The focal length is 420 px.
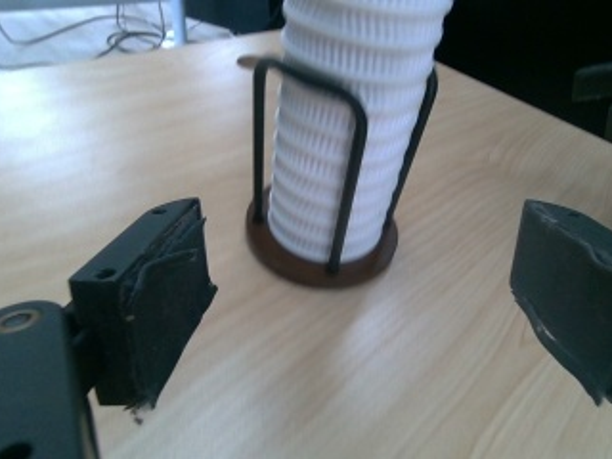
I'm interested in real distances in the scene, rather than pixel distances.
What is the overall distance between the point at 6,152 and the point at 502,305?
377 mm

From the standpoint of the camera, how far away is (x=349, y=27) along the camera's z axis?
16.7 centimetres

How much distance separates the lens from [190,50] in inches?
20.23

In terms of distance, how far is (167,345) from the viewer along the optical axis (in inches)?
3.37

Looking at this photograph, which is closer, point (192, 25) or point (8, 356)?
point (8, 356)

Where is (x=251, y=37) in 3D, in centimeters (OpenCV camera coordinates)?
(-7.4, -26.6, 57.6)

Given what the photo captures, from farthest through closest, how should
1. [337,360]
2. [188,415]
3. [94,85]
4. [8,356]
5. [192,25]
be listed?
[192,25] > [94,85] > [337,360] > [188,415] > [8,356]

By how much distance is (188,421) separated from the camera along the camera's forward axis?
0.19 m

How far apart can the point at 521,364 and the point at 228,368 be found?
167 millimetres

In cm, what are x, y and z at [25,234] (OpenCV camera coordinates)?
(-17.3, 0.3, 26.7)

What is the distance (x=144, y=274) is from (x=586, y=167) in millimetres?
490

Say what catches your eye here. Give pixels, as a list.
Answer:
- black wire holder [320,253]

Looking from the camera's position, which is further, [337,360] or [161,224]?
[337,360]

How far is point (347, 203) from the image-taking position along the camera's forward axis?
8.55 inches

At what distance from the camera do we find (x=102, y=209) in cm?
29.2

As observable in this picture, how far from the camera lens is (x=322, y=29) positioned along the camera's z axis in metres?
0.17

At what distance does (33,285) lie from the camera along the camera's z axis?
23.9cm

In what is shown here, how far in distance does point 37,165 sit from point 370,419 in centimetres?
29.4
